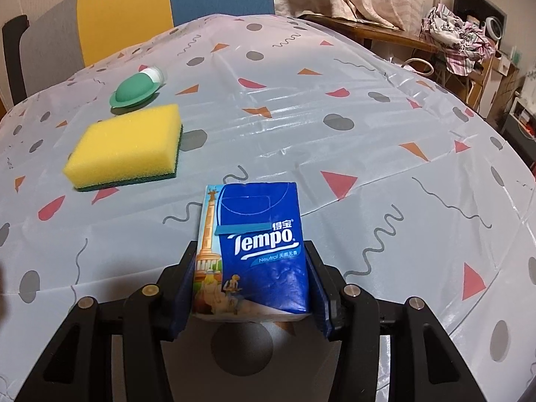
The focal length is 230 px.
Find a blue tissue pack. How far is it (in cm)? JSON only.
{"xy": [250, 270], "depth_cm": 9.6}
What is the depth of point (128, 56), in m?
0.552
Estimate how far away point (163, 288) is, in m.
0.078
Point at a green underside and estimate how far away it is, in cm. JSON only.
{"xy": [168, 175], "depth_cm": 17.4}
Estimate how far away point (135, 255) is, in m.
0.128
